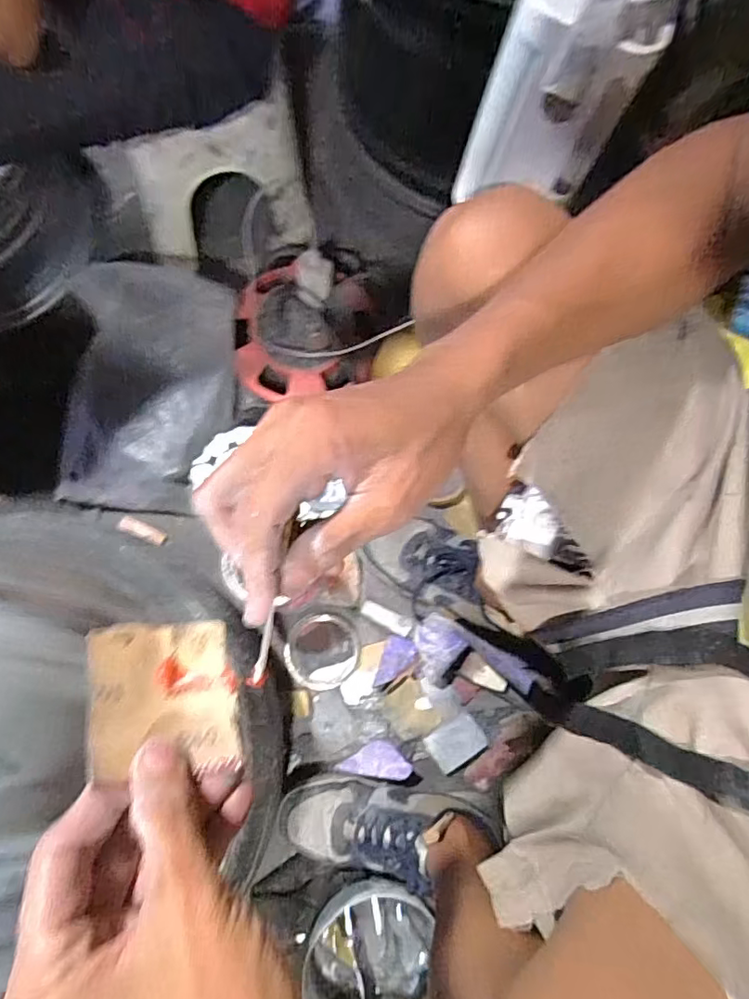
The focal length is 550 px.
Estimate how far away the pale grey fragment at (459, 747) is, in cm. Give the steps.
Edge pixels: (432, 761), (480, 726)
True size ≈ 7.7 cm
Size in pixels = √((480 - 432)² + (761 - 726)²) = 59 px
Depth = focal length · true size / size in pixels = 550 · 7.7 / 59 = 71.8 cm
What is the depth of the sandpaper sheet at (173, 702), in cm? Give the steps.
Edge pixels: (123, 624), (123, 784)
True size ≈ 6.7 cm
Size in pixels = 784 - 624 = 160 px
Depth = focal length · true size / size in pixels = 550 · 6.7 / 160 = 23.0 cm
